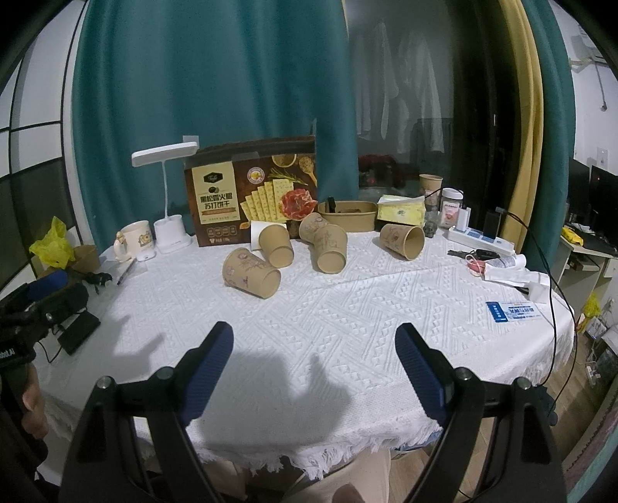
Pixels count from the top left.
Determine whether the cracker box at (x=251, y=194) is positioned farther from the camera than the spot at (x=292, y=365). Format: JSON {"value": true}
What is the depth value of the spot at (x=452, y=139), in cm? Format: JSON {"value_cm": 100.5}
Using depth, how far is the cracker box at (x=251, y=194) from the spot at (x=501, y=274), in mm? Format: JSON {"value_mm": 589}
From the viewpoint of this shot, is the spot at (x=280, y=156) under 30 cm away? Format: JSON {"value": false}
